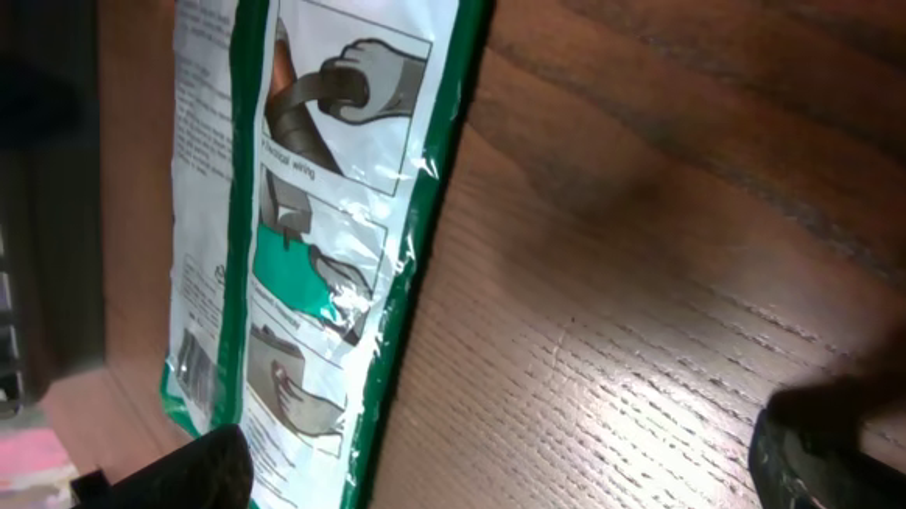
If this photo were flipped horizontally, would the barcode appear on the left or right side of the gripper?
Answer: right
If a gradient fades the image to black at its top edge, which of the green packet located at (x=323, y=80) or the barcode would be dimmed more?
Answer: the green packet
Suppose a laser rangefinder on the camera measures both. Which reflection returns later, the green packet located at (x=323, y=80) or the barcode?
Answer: the barcode
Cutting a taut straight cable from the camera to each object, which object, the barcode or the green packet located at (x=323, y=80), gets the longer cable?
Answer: the barcode
